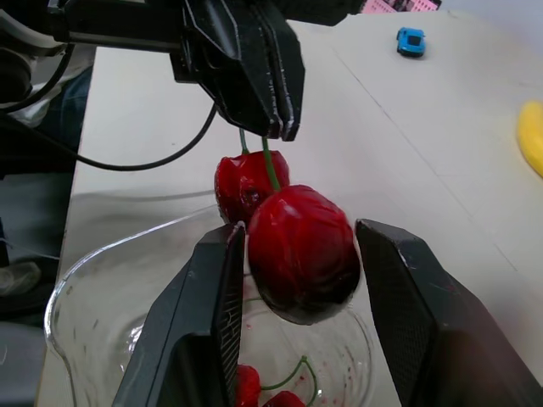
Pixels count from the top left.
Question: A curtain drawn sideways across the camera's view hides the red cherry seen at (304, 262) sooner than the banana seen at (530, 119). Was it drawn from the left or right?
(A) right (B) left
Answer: (B)

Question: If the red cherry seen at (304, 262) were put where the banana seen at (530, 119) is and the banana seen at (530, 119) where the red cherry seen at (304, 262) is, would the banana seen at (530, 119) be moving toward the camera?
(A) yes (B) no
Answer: (A)

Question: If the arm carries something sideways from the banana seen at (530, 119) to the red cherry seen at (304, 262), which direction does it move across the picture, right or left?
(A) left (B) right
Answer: (A)

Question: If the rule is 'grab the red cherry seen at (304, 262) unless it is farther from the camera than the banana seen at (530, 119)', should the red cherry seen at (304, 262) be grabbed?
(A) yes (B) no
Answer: (A)

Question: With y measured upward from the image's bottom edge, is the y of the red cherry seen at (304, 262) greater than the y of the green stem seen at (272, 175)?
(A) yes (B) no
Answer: (B)

